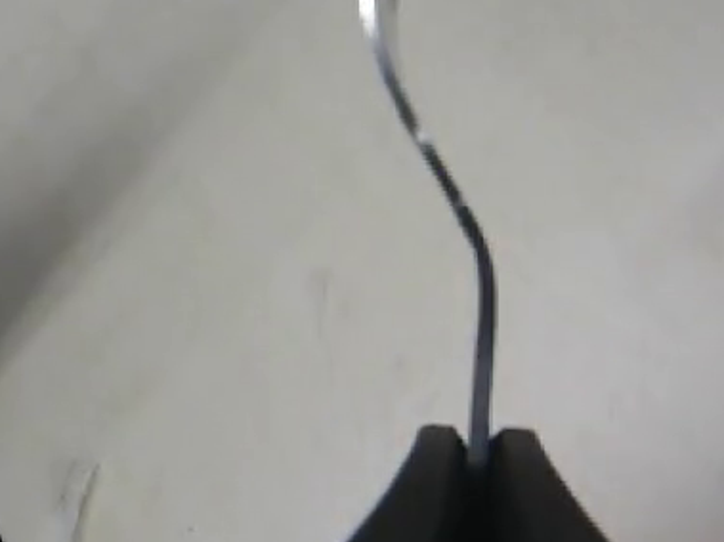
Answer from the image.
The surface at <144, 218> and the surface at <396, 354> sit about 11cm from each other.
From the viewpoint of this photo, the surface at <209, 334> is 34cm away.
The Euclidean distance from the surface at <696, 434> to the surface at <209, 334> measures 17cm.
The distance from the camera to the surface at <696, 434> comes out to 26cm.
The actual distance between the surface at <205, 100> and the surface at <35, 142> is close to 8cm.
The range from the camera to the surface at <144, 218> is 36cm.
